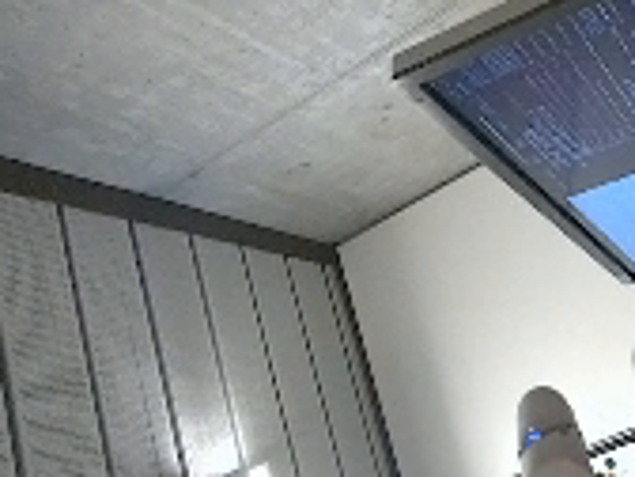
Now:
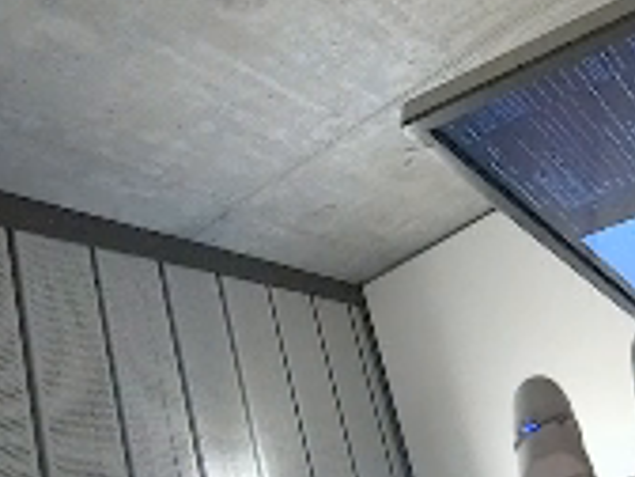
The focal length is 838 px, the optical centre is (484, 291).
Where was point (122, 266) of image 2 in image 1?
[91, 225]
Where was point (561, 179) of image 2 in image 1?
[551, 137]
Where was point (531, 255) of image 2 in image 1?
[512, 214]
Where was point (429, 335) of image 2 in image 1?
[405, 296]
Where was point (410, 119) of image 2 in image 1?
[399, 72]
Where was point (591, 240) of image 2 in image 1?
[579, 199]
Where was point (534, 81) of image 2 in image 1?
[529, 34]
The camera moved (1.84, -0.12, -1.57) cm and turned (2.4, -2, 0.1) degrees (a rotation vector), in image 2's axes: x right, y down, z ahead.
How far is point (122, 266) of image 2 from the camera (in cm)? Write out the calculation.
In image 1: (91, 225)
Lens distortion: small
Without the rotation = (91, 225) rotated by (-2.4, 2, -0.1) degrees = (127, 262)
Shift in x = 127 - 122 = 5 px, too small to triangulate
Depth by eye ≈ 202.7 cm
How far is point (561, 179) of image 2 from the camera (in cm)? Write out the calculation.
In image 1: (551, 137)
Lens distortion: small, but non-square pixels can throw off triangulation
Depth by eye ≈ 87.1 cm
